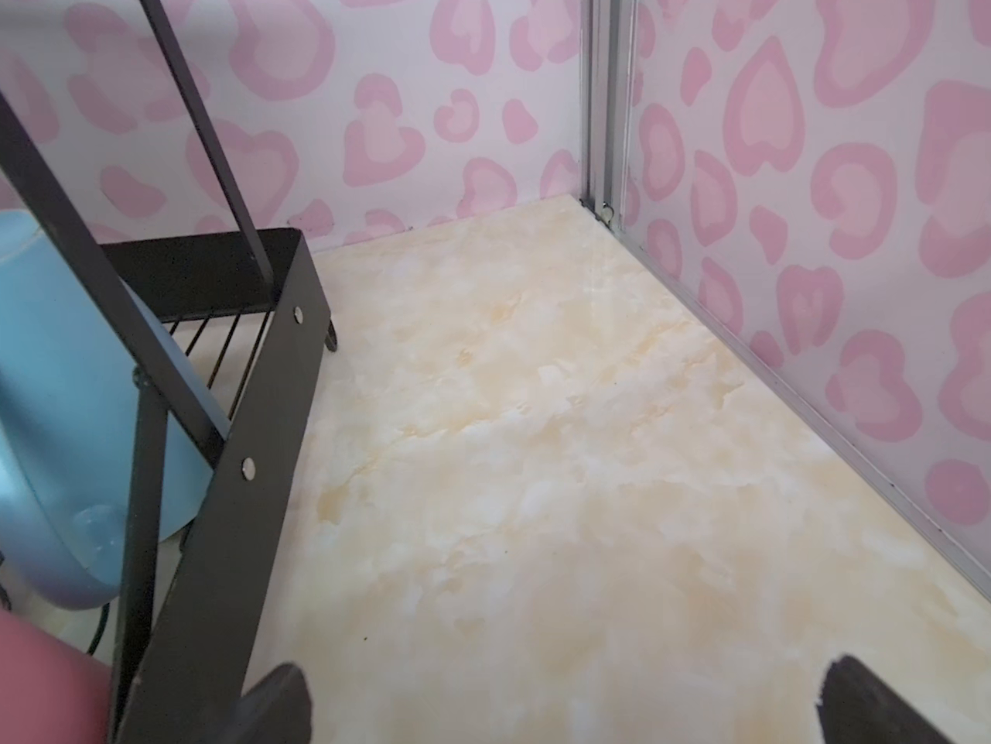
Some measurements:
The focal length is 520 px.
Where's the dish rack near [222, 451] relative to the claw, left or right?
Left.
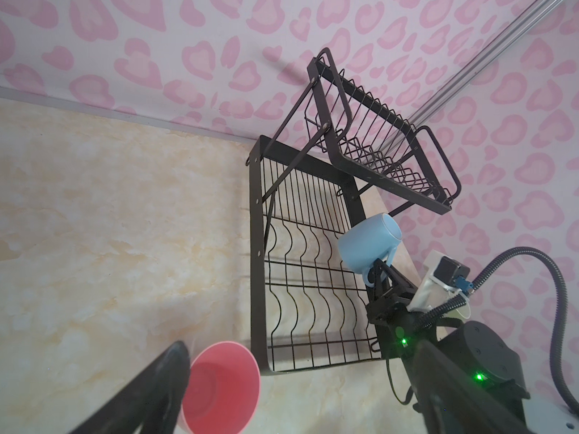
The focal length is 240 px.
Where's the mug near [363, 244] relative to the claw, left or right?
Right.
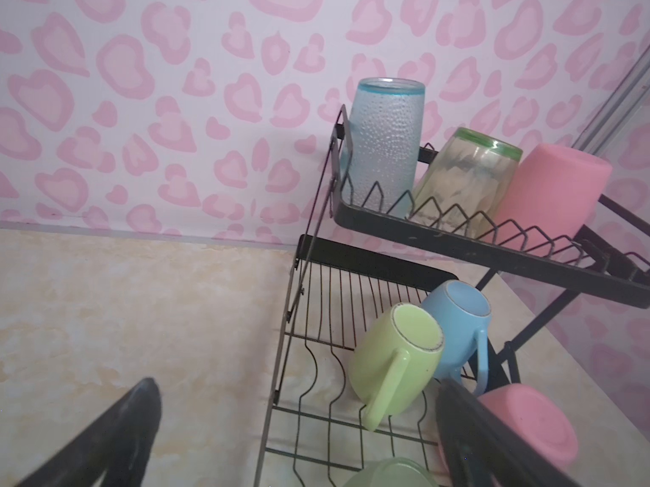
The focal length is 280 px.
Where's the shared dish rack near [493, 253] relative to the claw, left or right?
Right.
